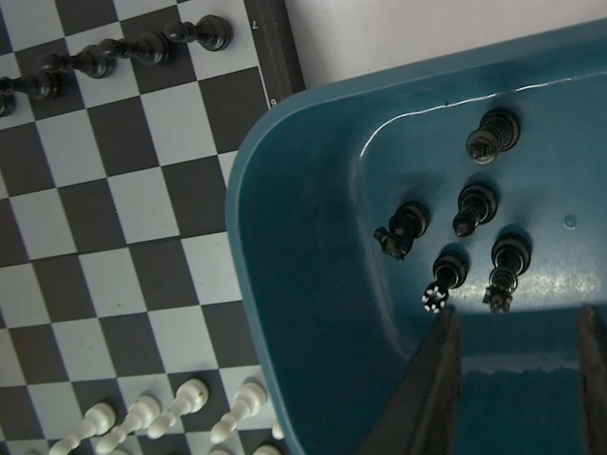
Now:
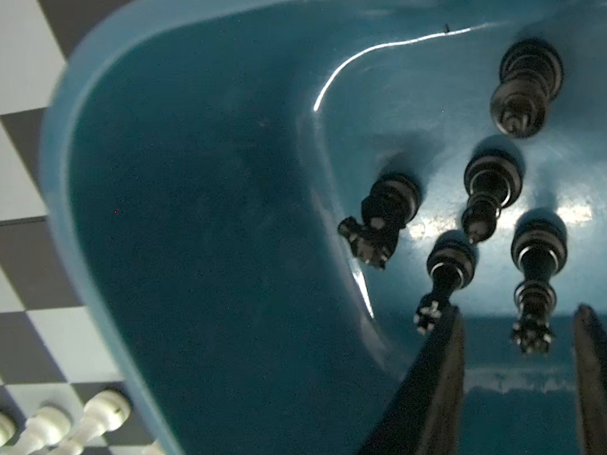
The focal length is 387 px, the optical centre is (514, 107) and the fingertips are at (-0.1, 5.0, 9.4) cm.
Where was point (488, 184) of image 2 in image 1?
[473, 202]
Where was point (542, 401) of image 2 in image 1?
[521, 379]
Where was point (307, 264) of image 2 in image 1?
[350, 267]
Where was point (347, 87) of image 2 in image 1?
[382, 142]
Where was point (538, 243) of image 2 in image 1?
[509, 247]
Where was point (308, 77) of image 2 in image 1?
[358, 136]
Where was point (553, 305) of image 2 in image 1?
[513, 281]
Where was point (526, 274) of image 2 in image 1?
[499, 265]
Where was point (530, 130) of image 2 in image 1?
[487, 159]
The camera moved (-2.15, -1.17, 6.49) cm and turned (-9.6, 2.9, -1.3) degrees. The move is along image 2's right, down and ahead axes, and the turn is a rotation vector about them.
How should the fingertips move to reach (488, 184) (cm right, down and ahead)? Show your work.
Same point in image 1: (473, 202)
Lens distortion: small, but non-square pixels can throw off triangulation
Depth by eye ~ 12.3 cm
Right of the camera = (x - centre x) * depth / focal length = (488 - 514) * 12.3 / 387 = -0.8 cm
Down from the camera = (y - centre y) * depth / focal length = (184 - 107) * 12.3 / 387 = 2.4 cm
Offset = (right, down, depth) - fingertips = (-0.8, 2.4, 12.3) - (-0.1, 5.0, 9.4) = (-0.7, -2.6, 2.9) cm
Would the fingertips close on that exact spot? no
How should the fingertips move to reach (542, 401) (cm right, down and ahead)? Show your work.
Same point in image 1: (521, 379)
Lens distortion: small
With the camera's turn undone = (521, 379) rotated by (9.6, -2.9, 1.3) degrees = (497, 292)
Parallax in y = 292 - 401 = -109 px
Pixels from centre = 292 - 107 = 185 px
Depth = (focal length * move down - pixels from centre * move ahead) / parallax = (387 * (-1.17) - 185 * 6.49) / (-109) = (-452.79 - 1200.65) / (-109) = -1653.44 / (-109) = 15.2 cm
Right of the camera ~ 1.1 cm
Down from the camera ~ 10.9 cm
Offset = (right, down, depth) - fingertips = (1.1, 10.9, 15.2) - (-0.1, 5.0, 9.4) = (1.2, 5.9, 5.8) cm
Would the fingertips close on that exact spot? no
